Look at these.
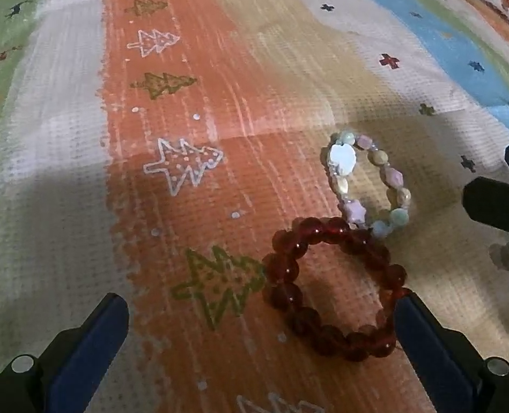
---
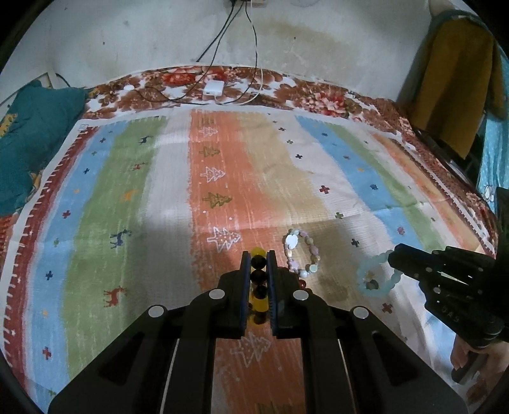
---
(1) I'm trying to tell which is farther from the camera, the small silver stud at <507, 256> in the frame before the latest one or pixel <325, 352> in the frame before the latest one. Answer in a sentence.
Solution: That would be the small silver stud at <507, 256> in the frame before the latest one.
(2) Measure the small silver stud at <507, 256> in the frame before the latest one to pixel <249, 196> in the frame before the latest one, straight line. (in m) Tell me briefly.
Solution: Estimated: 0.174 meters.
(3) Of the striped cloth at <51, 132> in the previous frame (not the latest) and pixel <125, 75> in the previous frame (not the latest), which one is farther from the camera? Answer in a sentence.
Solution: Pixel <125, 75> in the previous frame (not the latest) is the farther one.
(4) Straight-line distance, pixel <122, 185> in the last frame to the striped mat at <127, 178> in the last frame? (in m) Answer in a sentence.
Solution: I get 0.017 meters.
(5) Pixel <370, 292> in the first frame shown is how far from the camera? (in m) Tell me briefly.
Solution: 0.147 meters from the camera.
